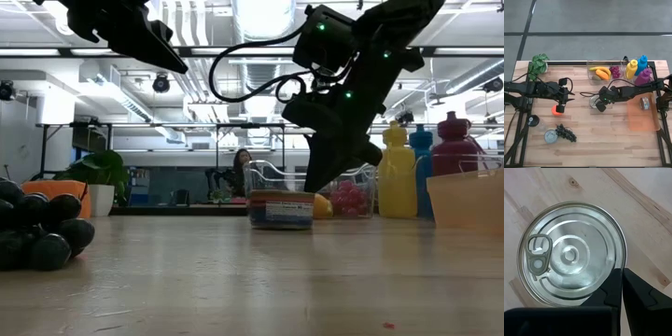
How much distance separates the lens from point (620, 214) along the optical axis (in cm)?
16.2

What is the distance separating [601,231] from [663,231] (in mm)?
68

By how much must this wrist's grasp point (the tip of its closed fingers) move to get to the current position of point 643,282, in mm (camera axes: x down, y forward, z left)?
(-1, -28, -3)

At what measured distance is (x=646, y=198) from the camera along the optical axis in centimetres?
15.7

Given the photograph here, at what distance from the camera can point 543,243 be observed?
133 millimetres

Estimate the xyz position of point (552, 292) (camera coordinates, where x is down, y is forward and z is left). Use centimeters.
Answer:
(3.3, 12.7, 2.8)

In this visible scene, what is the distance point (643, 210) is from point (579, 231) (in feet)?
0.246

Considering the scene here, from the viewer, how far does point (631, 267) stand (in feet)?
0.492

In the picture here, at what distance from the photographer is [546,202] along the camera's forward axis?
18.5 cm

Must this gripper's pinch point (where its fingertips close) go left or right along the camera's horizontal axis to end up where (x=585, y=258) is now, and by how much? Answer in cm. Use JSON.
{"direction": "left", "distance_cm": 2.9}

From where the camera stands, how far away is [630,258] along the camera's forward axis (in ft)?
0.497

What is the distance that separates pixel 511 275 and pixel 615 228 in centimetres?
12.7

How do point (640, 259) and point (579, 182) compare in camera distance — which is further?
point (579, 182)

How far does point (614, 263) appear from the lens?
0.128 meters

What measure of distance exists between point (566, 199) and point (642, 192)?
8.7 cm

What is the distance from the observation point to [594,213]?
0.130m

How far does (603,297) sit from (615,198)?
0.429 ft

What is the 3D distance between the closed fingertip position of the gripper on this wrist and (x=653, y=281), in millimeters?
54

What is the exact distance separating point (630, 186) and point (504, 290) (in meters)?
0.180

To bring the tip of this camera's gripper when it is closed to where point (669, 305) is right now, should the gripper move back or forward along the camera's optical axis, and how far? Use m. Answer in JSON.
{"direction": "back", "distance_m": 0.052}

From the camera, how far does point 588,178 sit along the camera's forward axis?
0.583 ft

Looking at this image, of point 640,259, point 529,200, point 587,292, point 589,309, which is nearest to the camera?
point 589,309

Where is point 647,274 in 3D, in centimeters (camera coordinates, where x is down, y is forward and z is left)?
(2.2, 14.5, -5.9)

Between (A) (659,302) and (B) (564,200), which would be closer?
(A) (659,302)

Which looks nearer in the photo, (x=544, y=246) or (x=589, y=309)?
(x=589, y=309)

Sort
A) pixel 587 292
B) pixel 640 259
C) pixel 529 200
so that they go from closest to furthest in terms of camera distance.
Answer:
pixel 587 292, pixel 640 259, pixel 529 200

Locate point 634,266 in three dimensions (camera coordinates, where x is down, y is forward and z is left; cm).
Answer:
(1.4, 14.9, -4.8)
